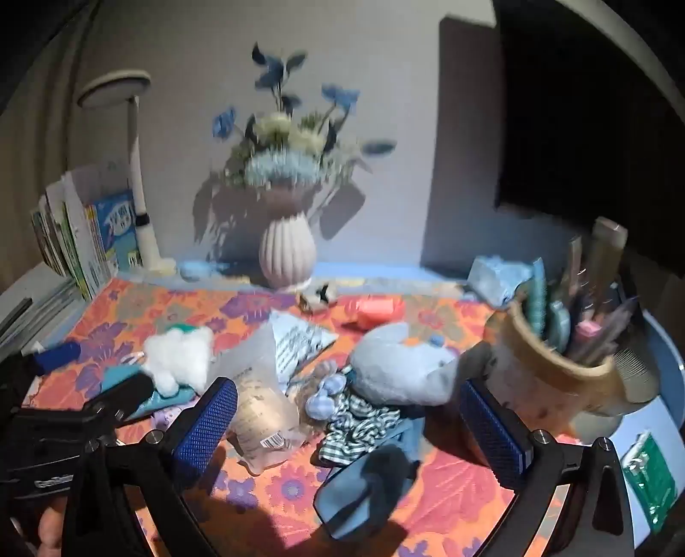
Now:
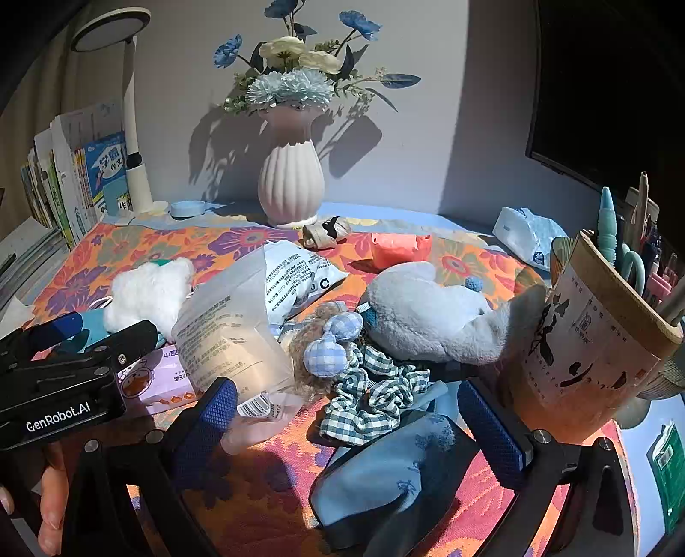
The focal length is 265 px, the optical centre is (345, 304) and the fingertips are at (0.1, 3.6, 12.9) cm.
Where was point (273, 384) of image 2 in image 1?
[285, 426]
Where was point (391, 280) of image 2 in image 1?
[366, 347]
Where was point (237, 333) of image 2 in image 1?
[258, 392]
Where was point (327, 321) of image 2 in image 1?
[321, 380]
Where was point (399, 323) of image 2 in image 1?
[371, 380]
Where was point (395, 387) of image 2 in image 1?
[371, 425]
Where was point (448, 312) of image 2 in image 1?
[409, 369]
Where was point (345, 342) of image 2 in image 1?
[334, 395]
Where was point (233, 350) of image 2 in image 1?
[256, 404]
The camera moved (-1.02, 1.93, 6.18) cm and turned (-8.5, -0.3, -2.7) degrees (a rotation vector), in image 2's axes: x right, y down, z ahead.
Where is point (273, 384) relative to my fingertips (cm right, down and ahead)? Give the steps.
In image 1: (285, 426)
Lens distortion: too large to triangulate
Estimated depth ≈ 11.8 cm
Right of the camera ≈ -3.4 cm
Down from the camera ≈ 3.8 cm
From the fingertips = (right, down, depth) - fingertips = (-3.4, 3.8, 11.8) - (0.1, 3.6, 12.9) = (-3.5, 0.2, -1.1) cm
Would the fingertips close on that exact spot? maybe
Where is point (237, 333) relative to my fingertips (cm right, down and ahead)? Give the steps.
In image 1: (258, 392)
Lens distortion: too large to triangulate
Estimated depth ≈ 11.9 cm
Right of the camera ≈ -5.2 cm
Down from the camera ≈ 1.4 cm
From the fingertips = (right, down, depth) - fingertips = (-5.2, 1.4, 11.9) - (0.1, 3.6, 12.9) = (-5.3, -2.2, -1.0) cm
Would the fingertips close on that exact spot? no
